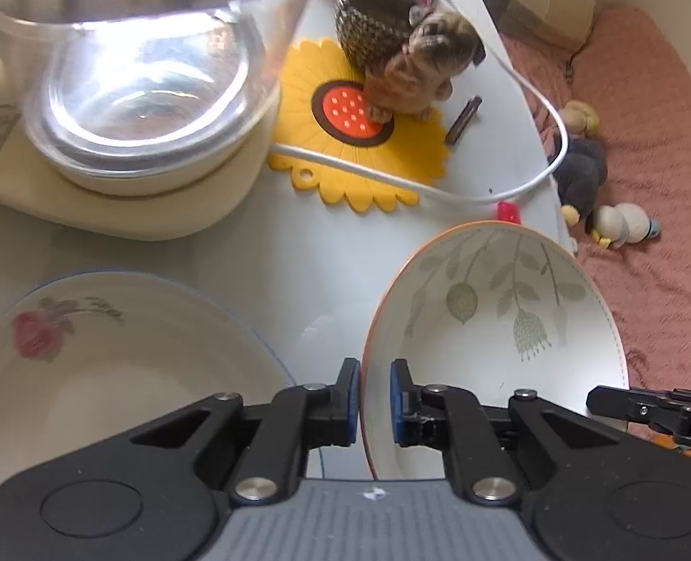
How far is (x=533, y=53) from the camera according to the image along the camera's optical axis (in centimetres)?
116.3

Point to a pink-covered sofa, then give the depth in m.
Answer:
[690, 238], 0.916 m

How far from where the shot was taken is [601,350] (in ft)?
0.654

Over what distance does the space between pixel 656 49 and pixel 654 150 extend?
17.31 inches

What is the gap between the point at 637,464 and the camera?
58 millimetres

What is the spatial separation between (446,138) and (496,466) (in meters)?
0.295

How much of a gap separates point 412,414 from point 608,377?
165mm

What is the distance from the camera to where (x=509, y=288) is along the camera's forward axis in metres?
0.201

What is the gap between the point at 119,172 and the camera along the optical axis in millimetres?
152

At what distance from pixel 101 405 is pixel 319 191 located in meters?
0.178

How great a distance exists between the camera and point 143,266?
203 mm

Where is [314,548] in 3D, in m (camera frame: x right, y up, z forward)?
(-0.005, -0.038, 0.049)

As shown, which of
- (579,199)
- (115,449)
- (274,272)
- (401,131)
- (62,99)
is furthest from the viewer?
(579,199)

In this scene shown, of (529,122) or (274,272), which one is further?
(529,122)

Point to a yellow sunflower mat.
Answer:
(360, 130)

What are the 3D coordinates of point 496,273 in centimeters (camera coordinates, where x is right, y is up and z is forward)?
(7.6, 0.4, 19.7)

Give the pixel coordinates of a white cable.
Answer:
[563,131]

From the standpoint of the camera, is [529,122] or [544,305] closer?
[544,305]

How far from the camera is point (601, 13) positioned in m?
1.127

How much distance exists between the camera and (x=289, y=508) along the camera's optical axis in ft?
0.189

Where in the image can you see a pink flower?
(36,336)
